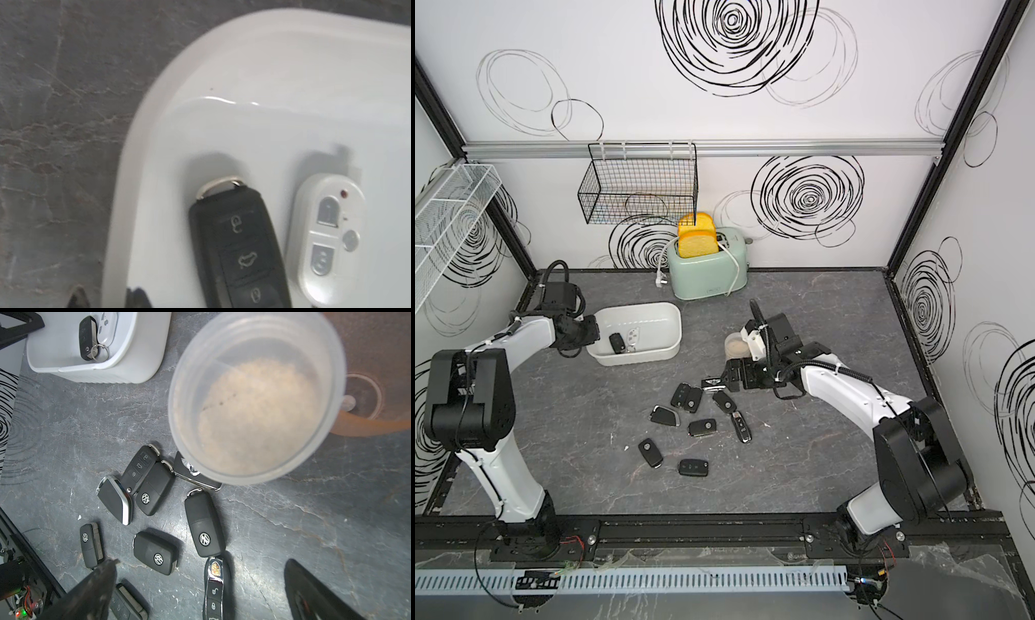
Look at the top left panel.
Can you see whether the spot at pixel 88,6 or the white fob at 324,241 is farther from the camera? Reply in plain English.
Between the spot at pixel 88,6 and the white fob at 324,241, the one lying at greater depth is the white fob at 324,241.
I'm trying to tell which is farther from the camera, the spot at pixel 27,168 or the spot at pixel 410,163. Reply in plain English.
Of the spot at pixel 27,168 and the spot at pixel 410,163, the one sitting further away is the spot at pixel 410,163.
Work out how far the spot at pixel 328,189 is from the camera's viewpoint. Use cm. Reply in plain English.
The range from the camera to the spot at pixel 328,189 is 17.3 cm.
hey which is further back, the spot at pixel 31,217 or the spot at pixel 260,260
Reply in plain English.
Between the spot at pixel 31,217 and the spot at pixel 260,260, the more distant from the lens is the spot at pixel 260,260.
How distant is the spot at pixel 27,168 from the white fob at 324,241 (cm)? Reply in plain English.
The straight-line distance between the white fob at 324,241 and the spot at pixel 27,168 is 13.2 cm.
How far away from the viewer does the spot at pixel 16,80 sit (cm)? Reply in plain English.
The camera sees the spot at pixel 16,80 at a depth of 12.8 cm.
